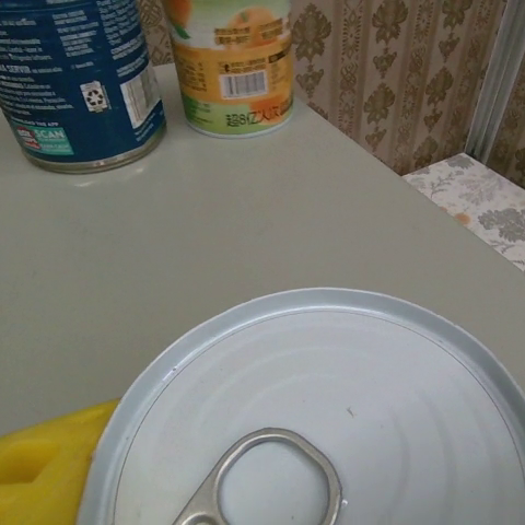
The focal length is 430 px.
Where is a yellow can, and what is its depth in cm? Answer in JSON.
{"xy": [232, 44], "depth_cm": 22.8}
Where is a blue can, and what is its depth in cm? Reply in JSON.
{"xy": [67, 66], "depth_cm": 19.8}
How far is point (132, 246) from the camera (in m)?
0.198
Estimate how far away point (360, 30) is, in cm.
61.8
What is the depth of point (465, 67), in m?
0.786
